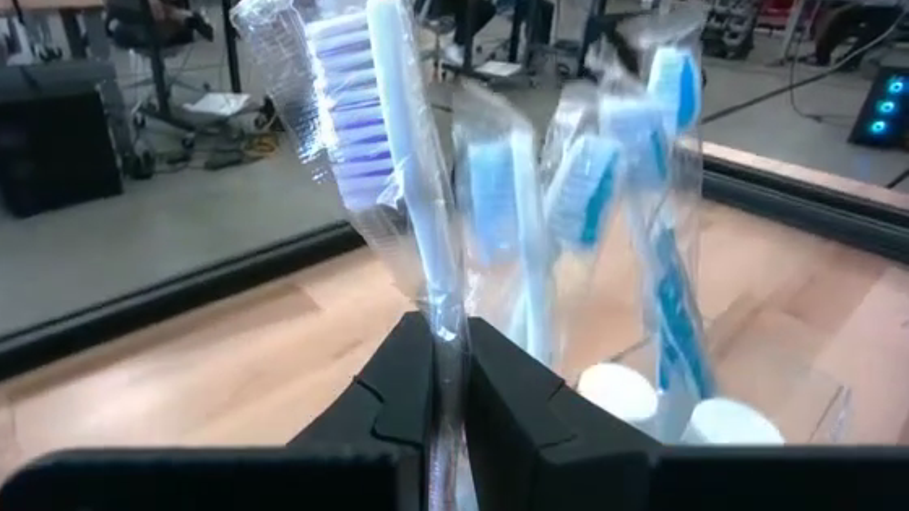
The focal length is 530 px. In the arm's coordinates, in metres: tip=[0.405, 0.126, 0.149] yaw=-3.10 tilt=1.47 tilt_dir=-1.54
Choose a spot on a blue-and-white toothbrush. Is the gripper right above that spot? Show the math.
Blue-and-white toothbrush: pixel (377, 130)
Spot straight below the gripper: (442, 337)
Error right in the picture: about -0.018 m
Error up in the picture: about 0.006 m
Picture right, in the arm's axes = (cos(yaw), sin(yaw)) = (cos(-3.10), sin(-3.10)) = (-0.999, -0.042)
Picture up, in the arm's axes = (-sin(yaw), cos(yaw)) = (0.042, -0.999)
Move = error right * picture right + error up * picture up = -0.018 * (-0.999, -0.042) + 0.006 * (0.042, -0.999) = (0.018, -0.005) m
Target = tip + move = (0.405, 0.126) + (0.018, -0.005) = (0.423, 0.121) m
Distance to move = sqrt(0.018^2 + (-0.005)^2) = 0.019 m
Lined up (within 0.02 m)? 0.019 < 0.02, so yes
